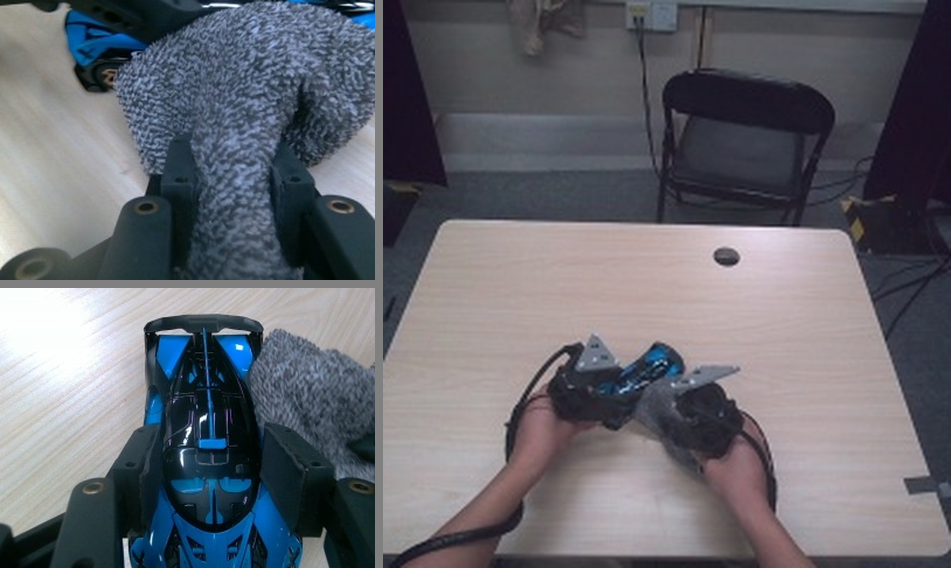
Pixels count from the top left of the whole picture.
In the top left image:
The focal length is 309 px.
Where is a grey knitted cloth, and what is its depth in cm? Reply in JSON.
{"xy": [252, 91], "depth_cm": 7.2}
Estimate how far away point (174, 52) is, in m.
0.091
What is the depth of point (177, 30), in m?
0.094
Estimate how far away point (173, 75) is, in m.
0.091
